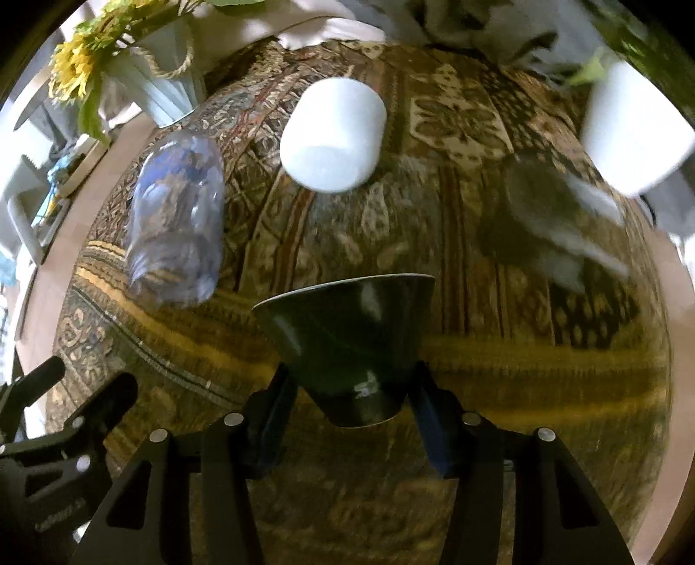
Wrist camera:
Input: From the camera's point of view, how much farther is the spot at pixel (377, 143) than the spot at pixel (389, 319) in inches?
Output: approx. 2.6 inches
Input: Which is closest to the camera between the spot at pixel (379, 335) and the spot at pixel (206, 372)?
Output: the spot at pixel (379, 335)
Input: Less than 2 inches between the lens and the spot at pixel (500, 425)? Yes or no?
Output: no
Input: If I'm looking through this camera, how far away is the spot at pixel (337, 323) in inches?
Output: approx. 3.1 inches
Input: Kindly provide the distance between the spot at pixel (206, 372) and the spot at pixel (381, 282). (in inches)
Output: approx. 5.1 inches
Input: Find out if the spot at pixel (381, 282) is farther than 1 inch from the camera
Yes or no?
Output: yes
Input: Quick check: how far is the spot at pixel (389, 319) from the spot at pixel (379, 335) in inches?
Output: approx. 0.2 inches
